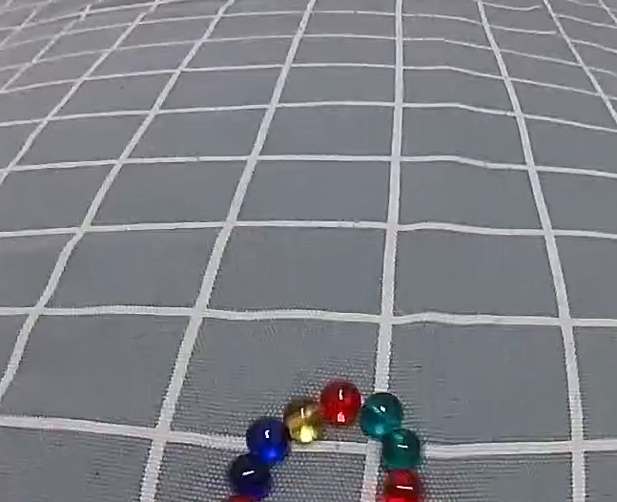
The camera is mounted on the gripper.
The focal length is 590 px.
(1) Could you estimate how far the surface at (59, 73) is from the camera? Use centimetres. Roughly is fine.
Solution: Its depth is about 28 cm.
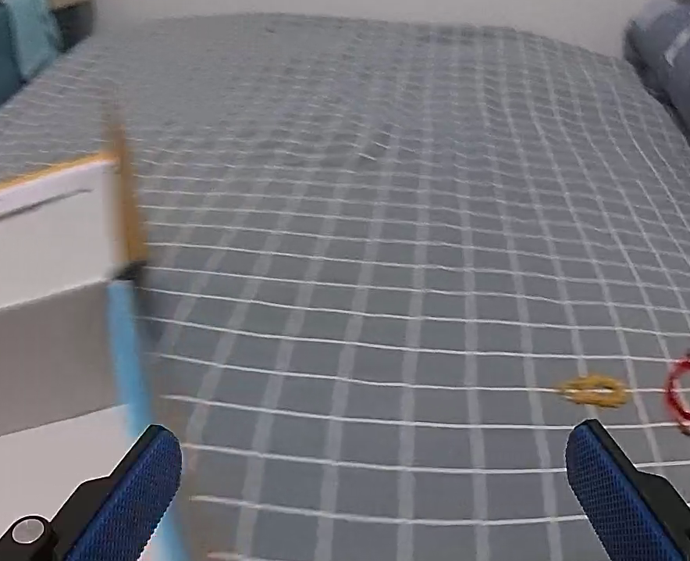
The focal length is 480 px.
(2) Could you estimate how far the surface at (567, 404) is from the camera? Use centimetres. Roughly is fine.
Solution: Its depth is about 34 cm.
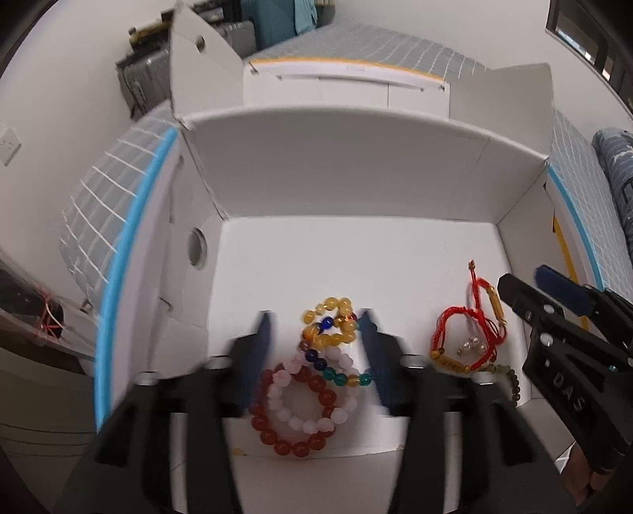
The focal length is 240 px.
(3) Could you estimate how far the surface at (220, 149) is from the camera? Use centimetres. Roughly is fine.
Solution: Its depth is about 16 cm.
